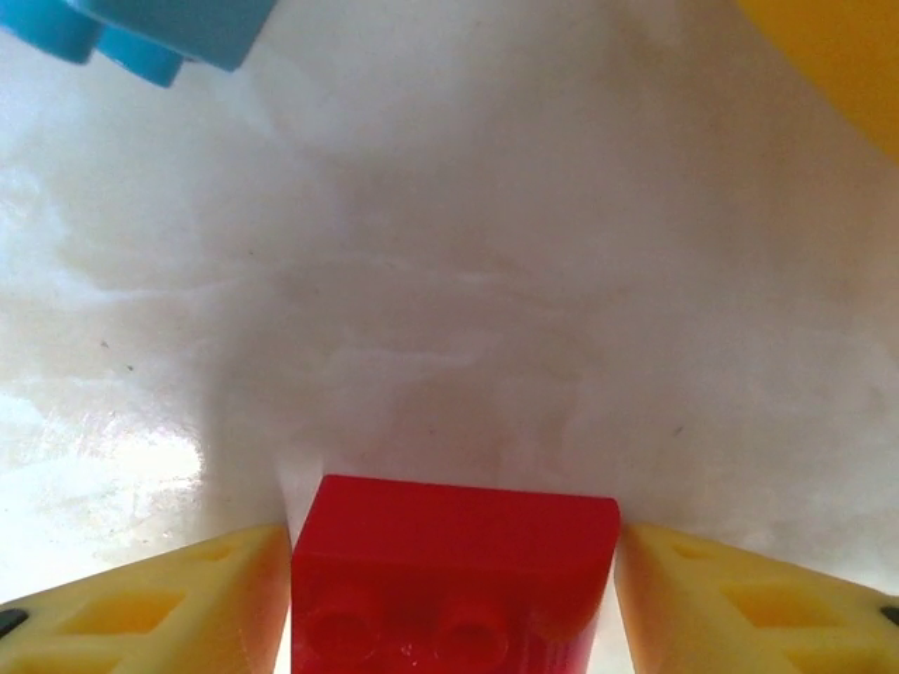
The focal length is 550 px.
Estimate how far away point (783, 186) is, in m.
0.074
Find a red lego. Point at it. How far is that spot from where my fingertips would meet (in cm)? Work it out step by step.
Where the fingertips would meet: at (453, 551), depth: about 9.3 cm
Red lego: at (426, 579), depth: about 7.2 cm
Forward = object depth - fingertip depth = 7.2 - 9.3 = -2.1 cm
Right of the fingertips: about -0.4 cm
Down from the fingertips: about -0.4 cm
Total distance = sqrt(forward^2 + right^2 + down^2) = sqrt((-2.1)^2 + (-0.4)^2 + (-0.4)^2) = 2.2 cm
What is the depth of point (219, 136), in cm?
7.2
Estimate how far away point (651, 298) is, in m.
0.079
